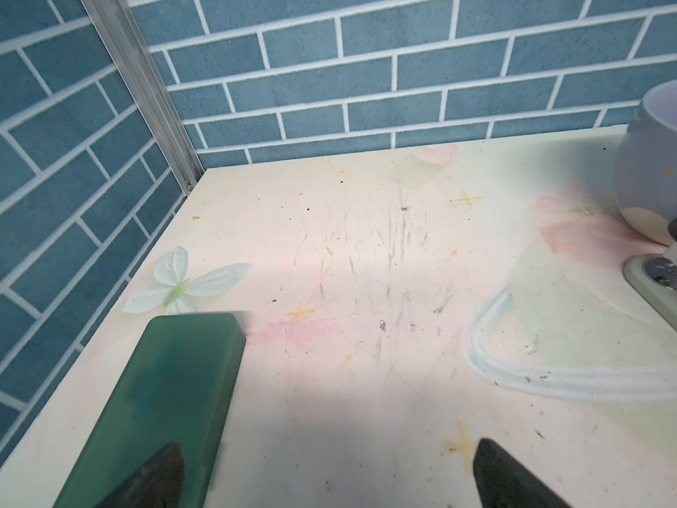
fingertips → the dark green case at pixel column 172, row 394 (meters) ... 0.14
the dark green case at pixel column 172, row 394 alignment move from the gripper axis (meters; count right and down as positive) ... [-0.10, 0.06]
